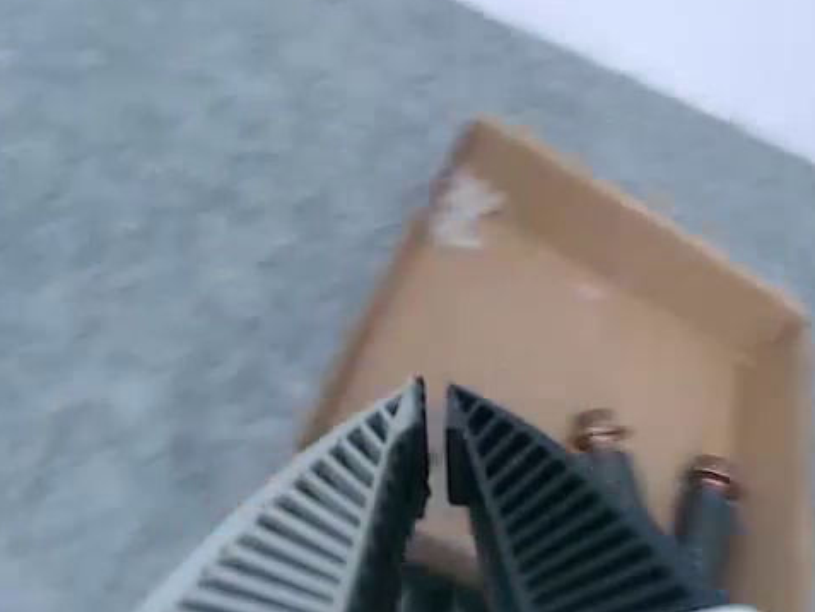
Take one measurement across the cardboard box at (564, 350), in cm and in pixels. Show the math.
True size ≈ 16.1 cm
Opposite edges: (385, 278), (811, 450)
Size in pixels = √((811 − 385)² + (450 − 278)²) = 459 px
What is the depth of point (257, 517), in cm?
9.5
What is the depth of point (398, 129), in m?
0.321
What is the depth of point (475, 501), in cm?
10.7
